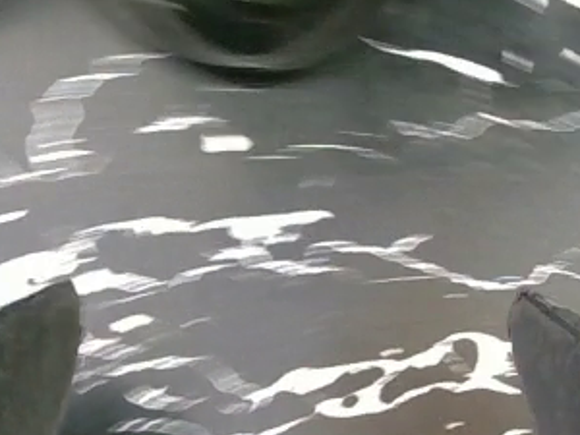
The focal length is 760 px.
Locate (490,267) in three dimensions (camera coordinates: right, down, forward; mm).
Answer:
(61, 15, 230)

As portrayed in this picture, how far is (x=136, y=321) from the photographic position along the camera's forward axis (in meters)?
0.280

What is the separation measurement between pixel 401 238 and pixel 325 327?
47mm

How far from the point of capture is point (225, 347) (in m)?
0.277

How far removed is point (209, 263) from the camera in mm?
256

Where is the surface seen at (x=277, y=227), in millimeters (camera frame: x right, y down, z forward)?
(-4, 3, 240)

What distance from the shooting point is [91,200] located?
253mm

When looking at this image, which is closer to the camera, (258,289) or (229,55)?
(229,55)

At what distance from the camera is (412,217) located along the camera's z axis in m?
0.226

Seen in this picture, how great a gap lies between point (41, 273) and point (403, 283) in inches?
5.22

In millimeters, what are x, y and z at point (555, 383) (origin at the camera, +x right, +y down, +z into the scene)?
(44, 28, 124)

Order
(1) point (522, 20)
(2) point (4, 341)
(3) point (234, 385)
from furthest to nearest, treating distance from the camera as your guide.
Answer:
(3) point (234, 385) → (1) point (522, 20) → (2) point (4, 341)

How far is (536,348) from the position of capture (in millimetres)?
135

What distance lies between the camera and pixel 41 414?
129mm

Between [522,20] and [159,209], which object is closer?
[522,20]

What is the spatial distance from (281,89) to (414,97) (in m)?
0.038

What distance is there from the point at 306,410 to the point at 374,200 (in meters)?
0.100

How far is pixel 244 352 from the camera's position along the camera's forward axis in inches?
10.84

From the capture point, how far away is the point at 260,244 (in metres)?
0.246

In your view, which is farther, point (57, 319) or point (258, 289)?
point (258, 289)

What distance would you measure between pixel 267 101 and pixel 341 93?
0.022 m

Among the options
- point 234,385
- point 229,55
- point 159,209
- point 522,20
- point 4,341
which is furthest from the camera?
point 234,385

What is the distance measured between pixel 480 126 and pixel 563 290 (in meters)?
0.061
